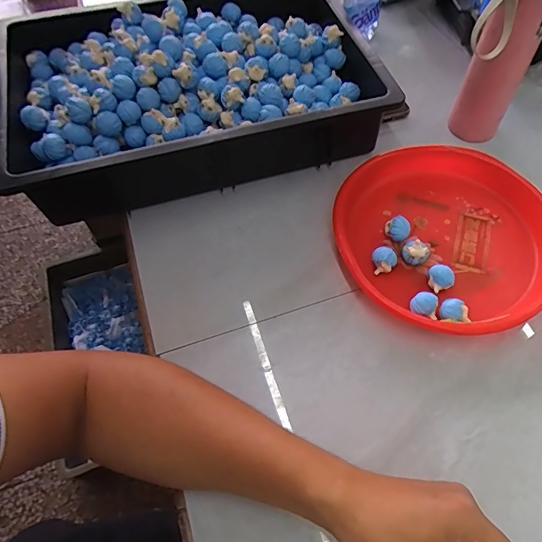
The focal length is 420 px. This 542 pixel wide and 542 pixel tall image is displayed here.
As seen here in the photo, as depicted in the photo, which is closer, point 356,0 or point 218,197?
point 218,197

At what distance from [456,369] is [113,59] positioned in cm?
52.8

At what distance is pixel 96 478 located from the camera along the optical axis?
3.453 feet

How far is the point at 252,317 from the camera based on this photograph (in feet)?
1.486

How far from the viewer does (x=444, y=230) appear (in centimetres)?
49.1

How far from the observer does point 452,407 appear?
0.391 meters

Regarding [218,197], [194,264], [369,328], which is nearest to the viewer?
[369,328]

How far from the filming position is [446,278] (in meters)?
0.437

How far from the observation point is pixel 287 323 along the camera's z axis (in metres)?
0.449

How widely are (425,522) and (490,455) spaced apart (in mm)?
140

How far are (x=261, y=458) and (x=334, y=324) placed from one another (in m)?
0.172

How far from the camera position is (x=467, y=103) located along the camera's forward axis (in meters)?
0.513

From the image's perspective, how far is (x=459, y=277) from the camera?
45.7 centimetres

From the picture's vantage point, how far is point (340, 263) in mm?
479

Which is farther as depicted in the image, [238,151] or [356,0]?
[356,0]

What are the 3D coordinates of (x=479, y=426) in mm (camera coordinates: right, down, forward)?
(196, 145, 379)

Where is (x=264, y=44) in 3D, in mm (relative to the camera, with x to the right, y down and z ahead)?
(-6, -285, 540)

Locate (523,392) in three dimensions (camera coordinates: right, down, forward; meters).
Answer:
(0.245, 0.118, 0.390)

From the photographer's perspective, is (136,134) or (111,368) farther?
(136,134)

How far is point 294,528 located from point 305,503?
7.5 cm

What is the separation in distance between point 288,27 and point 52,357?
0.497 meters

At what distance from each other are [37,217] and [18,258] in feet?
0.510

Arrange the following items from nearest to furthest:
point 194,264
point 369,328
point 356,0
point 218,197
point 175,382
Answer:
point 175,382
point 369,328
point 194,264
point 218,197
point 356,0
